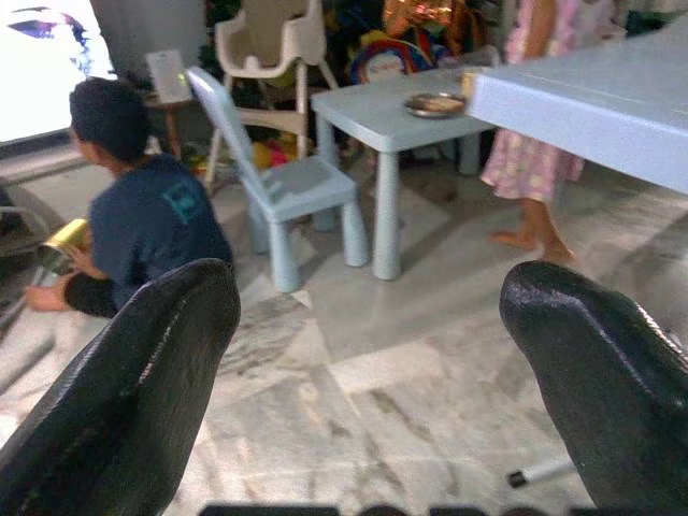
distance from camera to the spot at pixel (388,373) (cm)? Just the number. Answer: 106.6
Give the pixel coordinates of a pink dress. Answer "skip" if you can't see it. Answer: (519,161)
